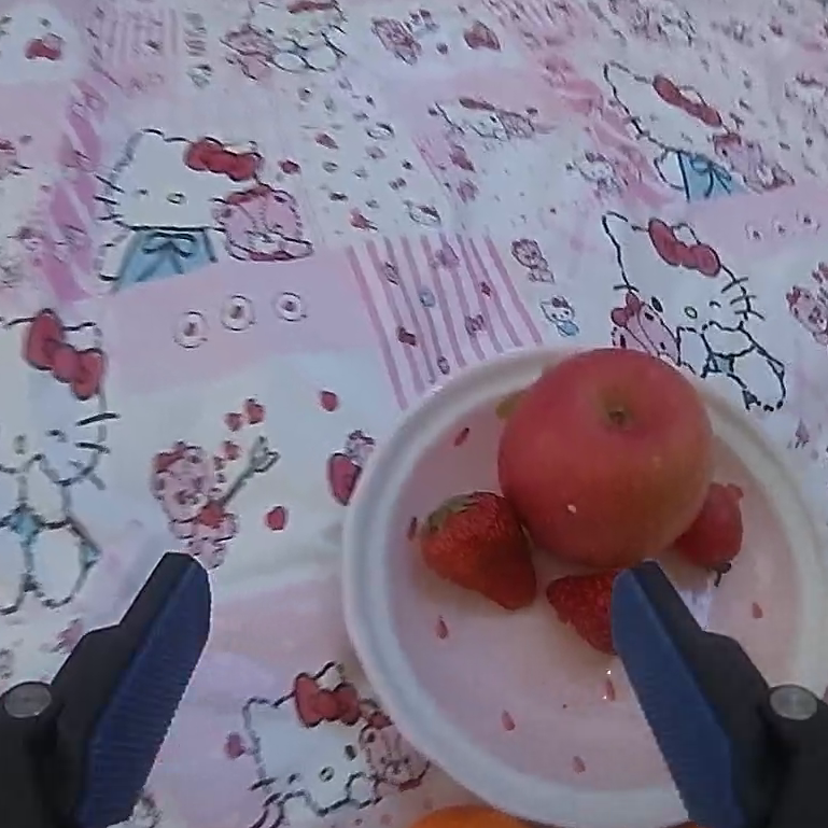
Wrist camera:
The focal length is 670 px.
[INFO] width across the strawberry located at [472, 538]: 1.7 inches
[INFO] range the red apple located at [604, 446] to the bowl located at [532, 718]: 4.0 inches
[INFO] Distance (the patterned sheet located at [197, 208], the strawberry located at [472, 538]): 8.7 inches
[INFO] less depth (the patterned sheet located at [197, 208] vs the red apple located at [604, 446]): the red apple
